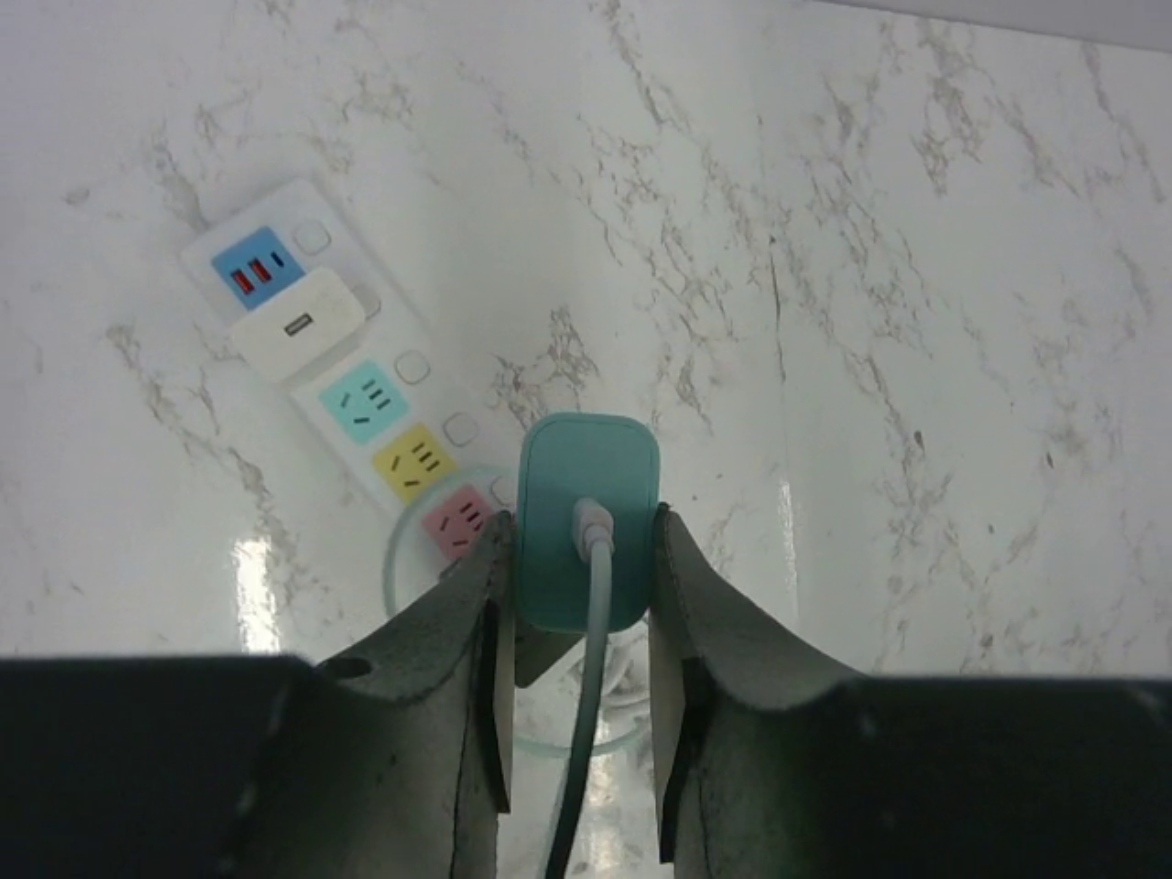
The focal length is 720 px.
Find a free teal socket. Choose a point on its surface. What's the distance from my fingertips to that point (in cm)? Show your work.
Where the fingertips would meet: pixel (588, 531), depth ≈ 14.9 cm
Free teal socket: pixel (363, 401), depth ≈ 37.6 cm
Forward = object depth - fingertip depth = 37.6 - 14.9 = 22.7 cm
Right of the fingertips ≈ -12.0 cm
Down from the fingertips ≈ -3.9 cm
Distance = sqrt(forward^2 + right^2 + down^2) = sqrt(22.7^2 + (-12.0)^2 + (-3.9)^2) = 26.0 cm
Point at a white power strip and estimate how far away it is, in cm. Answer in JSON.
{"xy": [312, 310], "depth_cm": 31.7}
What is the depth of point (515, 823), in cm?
42.2
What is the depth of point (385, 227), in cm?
41.1
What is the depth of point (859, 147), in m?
0.52
